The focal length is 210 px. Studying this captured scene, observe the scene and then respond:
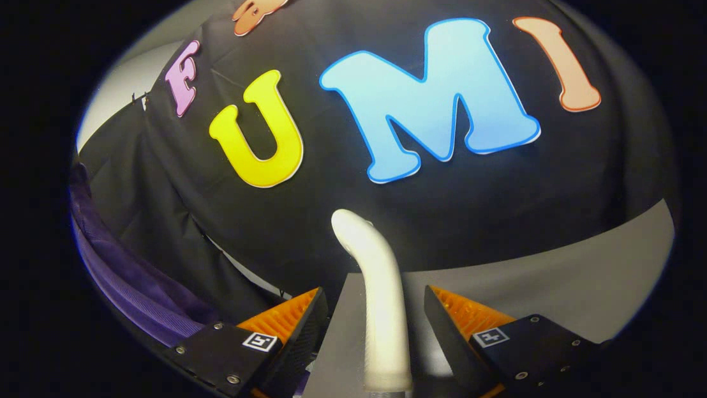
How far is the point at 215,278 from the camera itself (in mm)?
555

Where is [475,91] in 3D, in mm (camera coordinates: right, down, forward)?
(199, -210, 264)

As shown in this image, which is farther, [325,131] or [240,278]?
[240,278]

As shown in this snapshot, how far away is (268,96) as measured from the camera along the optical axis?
1.358 feet

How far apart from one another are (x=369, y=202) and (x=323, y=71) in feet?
1.130

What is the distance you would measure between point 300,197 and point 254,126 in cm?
24.7

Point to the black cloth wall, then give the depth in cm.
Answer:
[468, 206], 38.0 cm

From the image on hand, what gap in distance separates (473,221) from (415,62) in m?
0.378

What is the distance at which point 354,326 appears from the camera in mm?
199

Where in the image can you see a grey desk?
(570,282)

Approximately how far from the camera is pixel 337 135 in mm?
418

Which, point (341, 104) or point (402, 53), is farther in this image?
point (341, 104)

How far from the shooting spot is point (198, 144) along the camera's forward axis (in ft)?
1.745

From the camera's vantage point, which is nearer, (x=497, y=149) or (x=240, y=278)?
(x=497, y=149)

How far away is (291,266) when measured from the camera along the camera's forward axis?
0.585 m

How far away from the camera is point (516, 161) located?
0.300 metres

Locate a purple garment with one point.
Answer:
(130, 282)

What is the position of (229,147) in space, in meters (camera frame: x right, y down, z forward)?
(-0.352, -0.163, 0.498)

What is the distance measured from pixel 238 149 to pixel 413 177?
45.6cm

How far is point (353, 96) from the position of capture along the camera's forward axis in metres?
0.354
